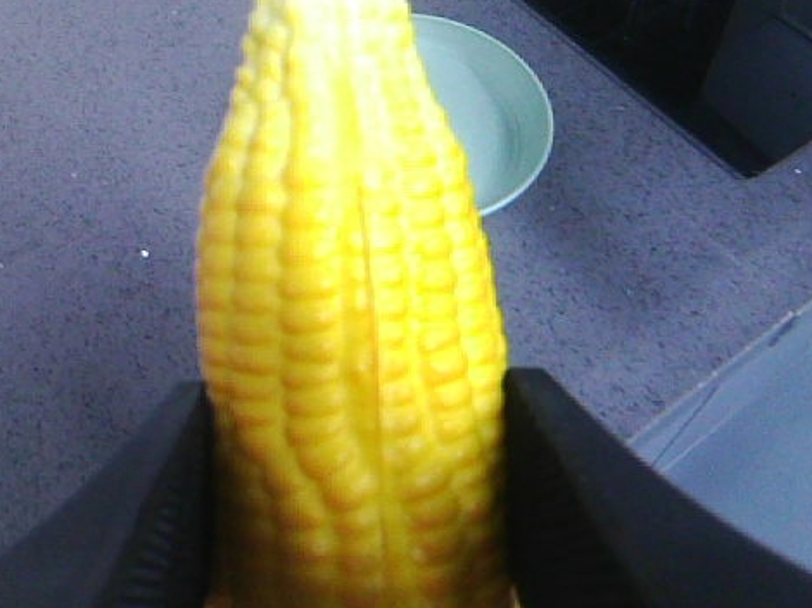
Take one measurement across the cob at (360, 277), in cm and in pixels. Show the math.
Real size ≈ 3.8 cm
Edges: (198, 280), (493, 275)
Size in the image = √((493 - 198)² + (280 - 275)²) = 295 px
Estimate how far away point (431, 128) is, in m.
0.106
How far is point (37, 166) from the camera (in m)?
0.571
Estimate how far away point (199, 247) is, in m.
0.108
